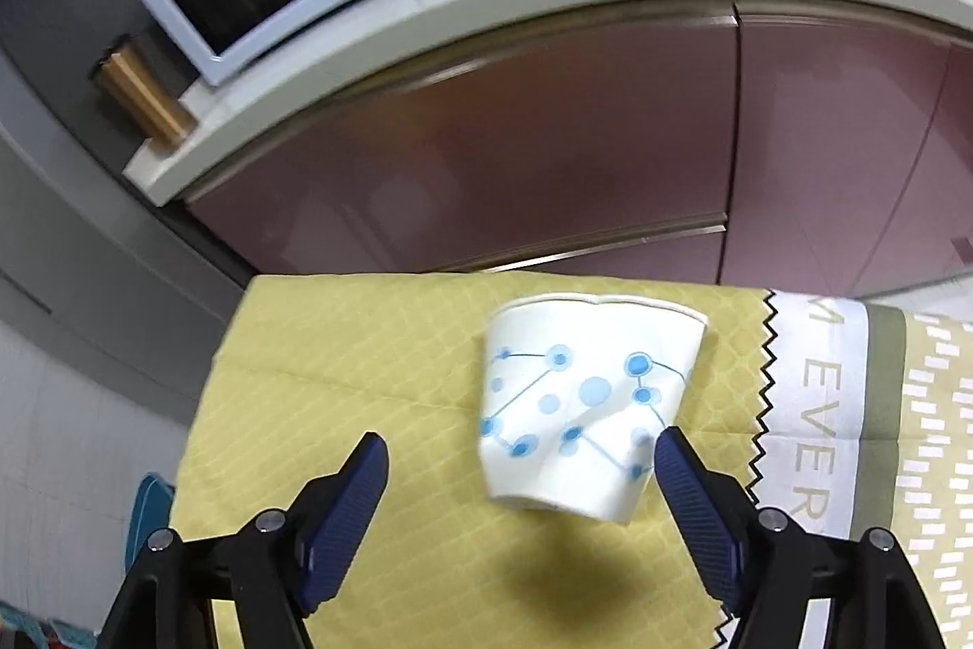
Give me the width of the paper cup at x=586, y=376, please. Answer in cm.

about 5.9 centimeters

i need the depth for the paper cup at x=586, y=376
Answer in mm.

about 119 millimeters

